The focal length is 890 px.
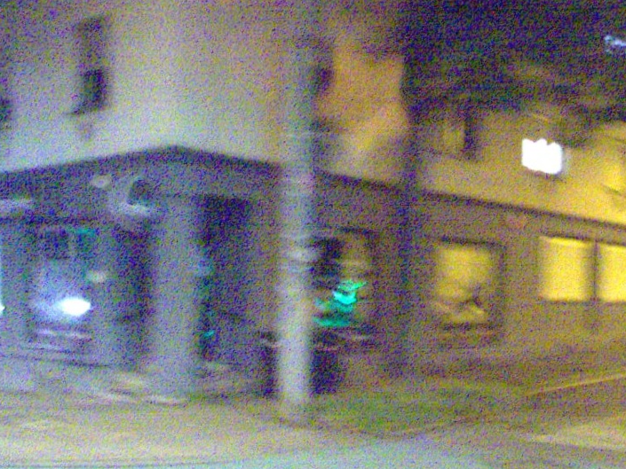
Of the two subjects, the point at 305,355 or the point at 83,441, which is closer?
the point at 83,441

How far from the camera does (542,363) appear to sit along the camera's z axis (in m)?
19.9

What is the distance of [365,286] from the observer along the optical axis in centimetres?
1659

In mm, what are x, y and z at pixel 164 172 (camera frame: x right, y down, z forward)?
(-2211, -892, 13521)

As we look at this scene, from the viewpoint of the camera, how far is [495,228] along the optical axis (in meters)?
19.7

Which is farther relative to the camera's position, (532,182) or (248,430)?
(532,182)

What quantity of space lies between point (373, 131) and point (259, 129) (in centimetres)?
283

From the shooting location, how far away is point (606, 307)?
23668mm

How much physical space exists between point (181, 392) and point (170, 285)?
1.56m

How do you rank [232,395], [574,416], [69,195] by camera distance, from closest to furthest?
[574,416] < [232,395] < [69,195]

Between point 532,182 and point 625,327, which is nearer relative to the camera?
point 532,182

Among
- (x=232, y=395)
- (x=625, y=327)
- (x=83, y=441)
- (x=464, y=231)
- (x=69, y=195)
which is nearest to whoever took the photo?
(x=83, y=441)

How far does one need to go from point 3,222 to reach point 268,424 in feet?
25.3

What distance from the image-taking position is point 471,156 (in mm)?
19326

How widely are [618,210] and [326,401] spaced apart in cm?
1446

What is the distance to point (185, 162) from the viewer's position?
13534 mm

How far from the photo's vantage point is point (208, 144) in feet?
45.4

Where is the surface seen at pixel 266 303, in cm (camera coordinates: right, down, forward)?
(-75, 111, 1462)

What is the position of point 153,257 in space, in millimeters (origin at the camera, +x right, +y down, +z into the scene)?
(-2658, 381, 14989)

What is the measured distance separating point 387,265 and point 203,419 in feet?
19.7

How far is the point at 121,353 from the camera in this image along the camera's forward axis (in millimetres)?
14511

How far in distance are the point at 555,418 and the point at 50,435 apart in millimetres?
6740

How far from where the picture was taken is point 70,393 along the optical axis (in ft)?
49.1
